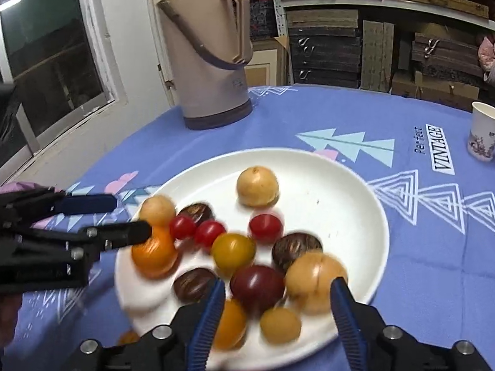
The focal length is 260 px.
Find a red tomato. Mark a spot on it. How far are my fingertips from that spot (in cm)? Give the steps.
Where the fingertips would meet: at (278, 290), depth ≈ 12.9 cm
Red tomato: at (265, 226), depth ≈ 22.5 cm
Forward = object depth - fingertip depth = 22.5 - 12.9 = 9.6 cm
Right of the fingertips ≈ -1.1 cm
Down from the fingertips ≈ -3.1 cm
Total distance = √(forward² + right² + down²) = √(9.6² + (-1.1)² + (-3.1)²) = 10.1 cm
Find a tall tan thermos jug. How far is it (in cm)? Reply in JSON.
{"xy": [207, 32], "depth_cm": 36.5}
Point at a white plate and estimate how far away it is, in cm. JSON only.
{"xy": [325, 200], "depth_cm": 27.4}
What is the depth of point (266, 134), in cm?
43.0
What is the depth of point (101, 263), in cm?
25.9
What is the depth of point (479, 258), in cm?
20.0
